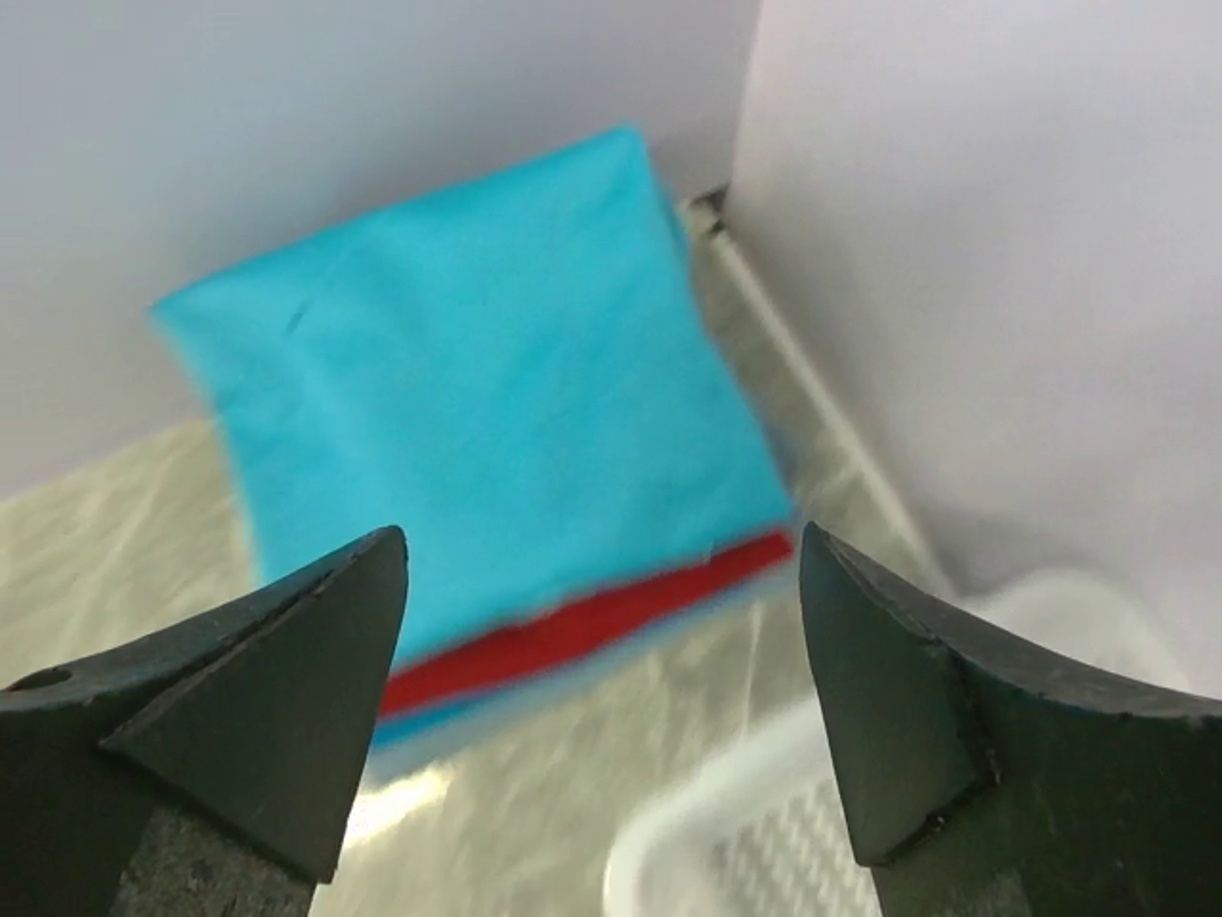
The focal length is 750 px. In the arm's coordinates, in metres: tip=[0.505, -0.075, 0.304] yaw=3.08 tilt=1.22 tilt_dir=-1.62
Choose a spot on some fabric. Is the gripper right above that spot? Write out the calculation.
Fabric: at (478, 367)
Going straight down, the gripper lands at: (631, 662)
Gap right in the image ≈ -0.066 m
Gap up in the image ≈ 0.116 m
Image right, in the arm's axes = (cos(yaw), sin(yaw)) = (cos(3.08), sin(3.08)) = (-0.998, 0.062)
Image up, in the arm's axes = (-sin(yaw), cos(yaw)) = (-0.062, -0.998)
Move = gap right * image right + gap up * image up = -0.066 * (-0.998, 0.062) + 0.116 * (-0.062, -0.998) = (0.059, -0.120) m
Target = tip + move = (0.505, -0.075) + (0.059, -0.120) = (0.564, -0.195) m
Distance to move = sqrt(0.059^2 + (-0.120)^2) = 0.134 m
Lined up (within 0.02 m)? 0.134 >= 0.02, so no
